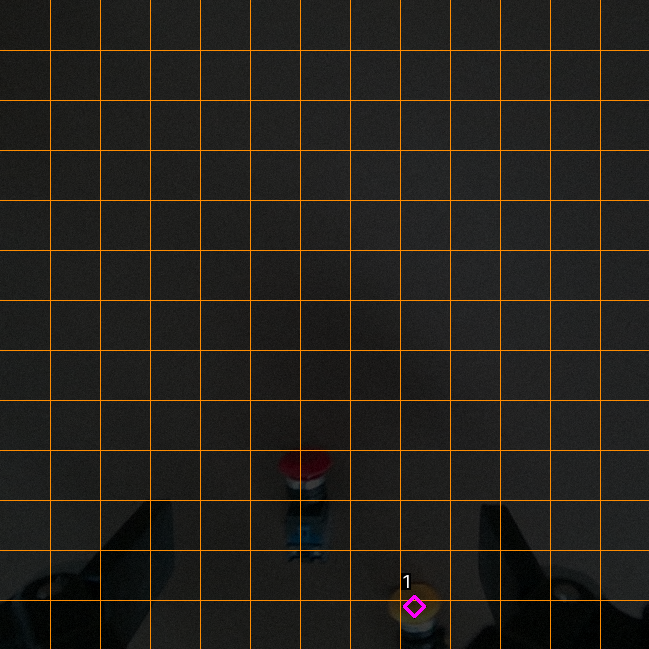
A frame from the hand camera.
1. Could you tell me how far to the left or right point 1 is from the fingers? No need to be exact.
I need to move sideways to line up with point 1, and the move is 5cm right.
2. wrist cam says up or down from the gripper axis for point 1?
Aiming the end effector at point 1 requires, in the camera image, a move down.
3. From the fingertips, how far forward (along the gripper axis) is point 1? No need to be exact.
Point 1 lies ahead of the gripper tips, along the gripper axis, by 20cm.
